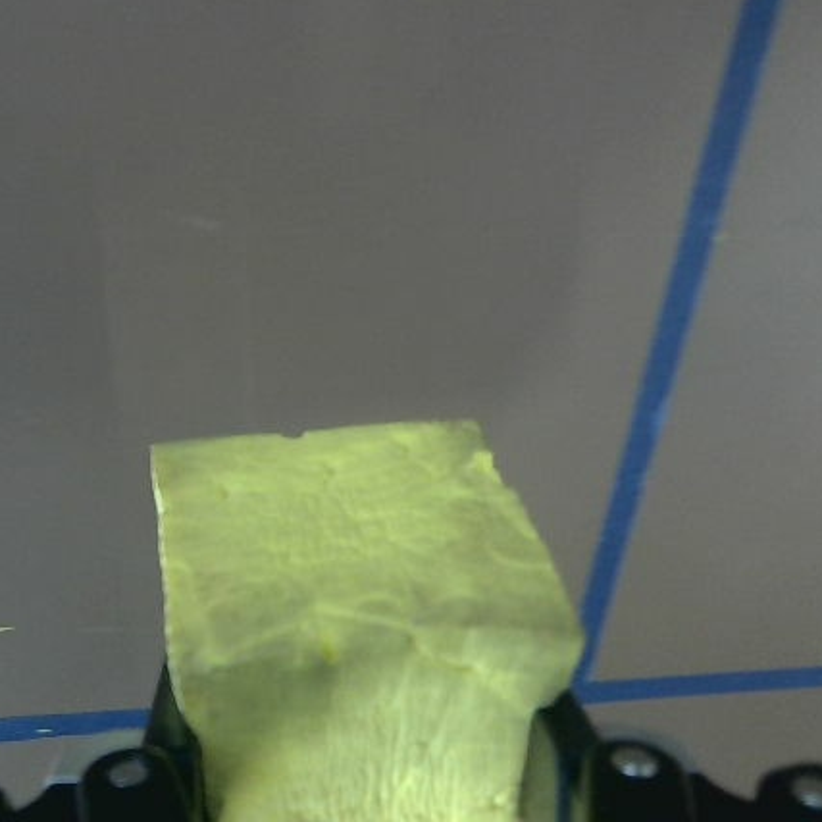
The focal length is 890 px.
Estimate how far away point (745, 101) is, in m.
0.224
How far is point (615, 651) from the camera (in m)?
0.306
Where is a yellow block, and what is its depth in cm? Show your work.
Position in the image: (374, 630)
Edge pixels: (168, 646), (571, 612)
Apparent span = sqrt((571 - 168)**2 + (646 - 612)**2) = 404 px
Physical span ~ 5.6 cm
Depth = focal length * physical span / apparent span = 890 * 5.6 / 404 = 12.3 cm
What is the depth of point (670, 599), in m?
0.299
